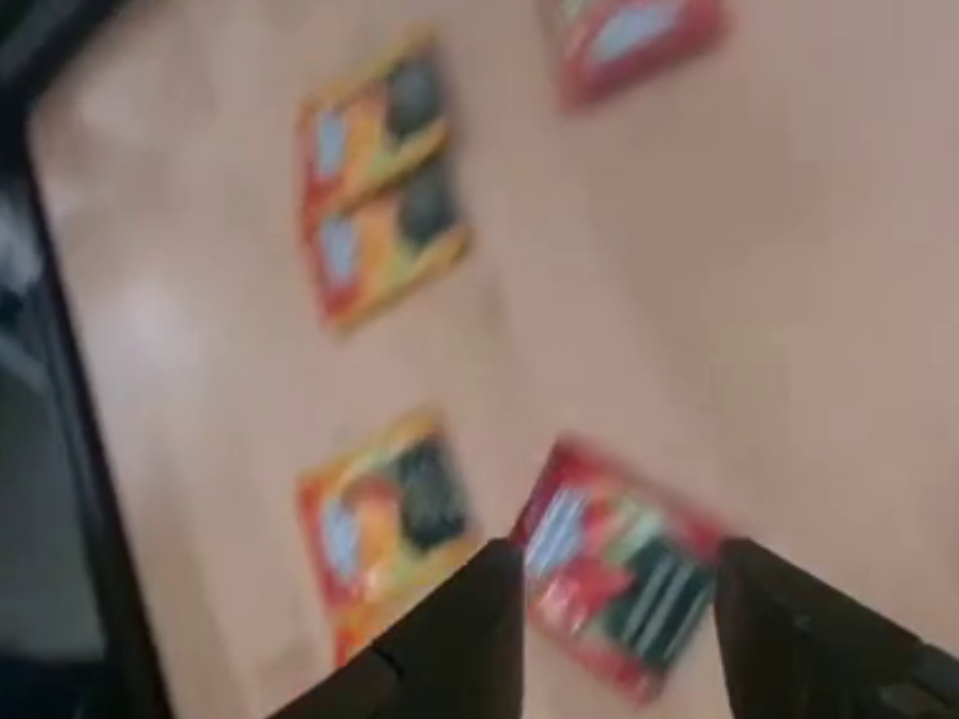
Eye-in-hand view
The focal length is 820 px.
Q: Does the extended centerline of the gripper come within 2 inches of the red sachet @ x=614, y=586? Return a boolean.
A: false
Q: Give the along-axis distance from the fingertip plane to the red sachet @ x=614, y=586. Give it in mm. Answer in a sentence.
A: Along where the gripper points, the separation between its tips and the red sachet @ x=614, y=586 is 154 millimeters.
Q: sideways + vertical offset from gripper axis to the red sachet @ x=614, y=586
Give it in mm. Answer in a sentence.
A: To center the red sachet @ x=614, y=586 on the tool axis, the gripper moves 12 millimeters right and 89 millimeters down.
